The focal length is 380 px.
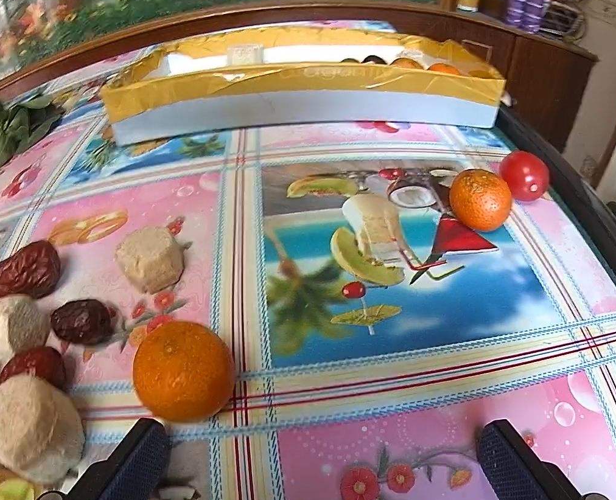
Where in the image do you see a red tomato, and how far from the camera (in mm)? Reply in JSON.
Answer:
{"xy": [526, 176], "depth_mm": 180}

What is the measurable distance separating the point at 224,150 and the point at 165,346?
0.159 metres

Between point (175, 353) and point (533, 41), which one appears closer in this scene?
point (175, 353)

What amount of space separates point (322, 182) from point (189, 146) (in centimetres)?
10.3

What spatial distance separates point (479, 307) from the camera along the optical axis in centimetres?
14.1

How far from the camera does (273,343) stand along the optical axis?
0.132m

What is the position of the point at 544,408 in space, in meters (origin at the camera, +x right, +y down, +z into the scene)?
(0.086, 0.054, 0.107)

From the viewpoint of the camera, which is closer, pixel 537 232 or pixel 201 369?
pixel 201 369

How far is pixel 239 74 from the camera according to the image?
0.221 metres

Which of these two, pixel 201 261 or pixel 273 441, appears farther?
pixel 201 261

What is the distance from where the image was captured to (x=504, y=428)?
0.088m

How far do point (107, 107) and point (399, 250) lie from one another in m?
0.218

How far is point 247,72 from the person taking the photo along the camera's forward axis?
220 millimetres

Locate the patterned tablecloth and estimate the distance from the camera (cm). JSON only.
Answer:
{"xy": [391, 284], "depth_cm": 15.0}

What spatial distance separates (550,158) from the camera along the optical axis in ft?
0.735

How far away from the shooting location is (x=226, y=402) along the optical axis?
115mm

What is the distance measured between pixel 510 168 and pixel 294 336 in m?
0.152

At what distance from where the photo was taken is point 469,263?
15.8cm

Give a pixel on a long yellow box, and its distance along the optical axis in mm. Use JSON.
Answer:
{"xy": [305, 83], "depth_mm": 231}

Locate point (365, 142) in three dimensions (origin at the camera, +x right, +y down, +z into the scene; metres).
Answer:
(0.037, -0.072, 0.237)
